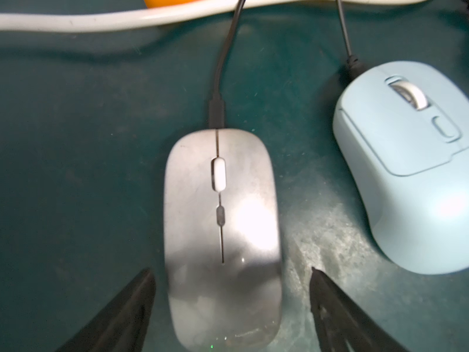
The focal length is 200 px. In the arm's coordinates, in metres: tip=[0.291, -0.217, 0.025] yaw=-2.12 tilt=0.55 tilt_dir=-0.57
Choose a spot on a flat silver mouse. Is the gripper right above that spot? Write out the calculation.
Flat silver mouse: at (220, 228)
Spot straight below the gripper: (231, 282)
Offset right in the picture ≈ -0.005 m
Offset up in the picture ≈ 0.025 m
Picture right, in the arm's axes = (cos(yaw), sin(yaw)) = (cos(-2.12), sin(-2.12)) = (-0.522, -0.853)
Picture up, in the arm's axes = (-sin(yaw), cos(yaw)) = (0.853, -0.522)
Move = offset right × picture right + offset up × picture up = -0.005 × (-0.522, -0.853) + 0.025 × (0.853, -0.522) = (0.024, -0.009) m
Target = tip + move = (0.291, -0.217) + (0.024, -0.009) = (0.315, -0.226) m
Length of the move = √(0.024² + (-0.009)²) = 0.026 m
Lined up (within 0.02 m)? 0.026 ≥ 0.02, so no
